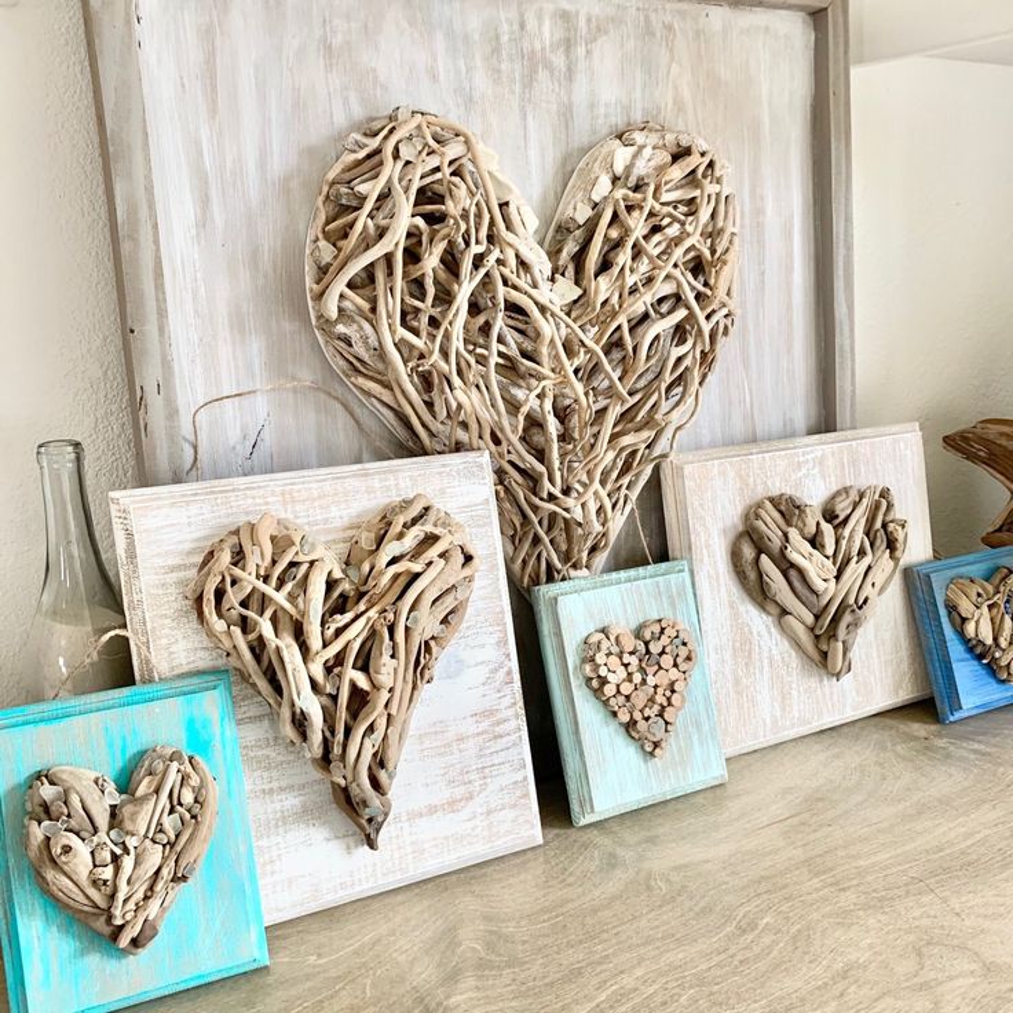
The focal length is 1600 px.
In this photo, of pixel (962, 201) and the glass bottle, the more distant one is pixel (962, 201).
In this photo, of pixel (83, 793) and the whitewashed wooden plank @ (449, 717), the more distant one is the whitewashed wooden plank @ (449, 717).
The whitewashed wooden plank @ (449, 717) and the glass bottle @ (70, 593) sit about twenty-eight centimetres from each other.
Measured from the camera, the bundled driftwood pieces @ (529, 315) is one hundred twenty-one centimetres away.
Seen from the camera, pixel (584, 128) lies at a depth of one hundred twenty-six centimetres.
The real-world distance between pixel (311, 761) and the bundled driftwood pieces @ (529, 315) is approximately thirty-seven centimetres.
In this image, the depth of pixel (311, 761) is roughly one hundred ten centimetres.
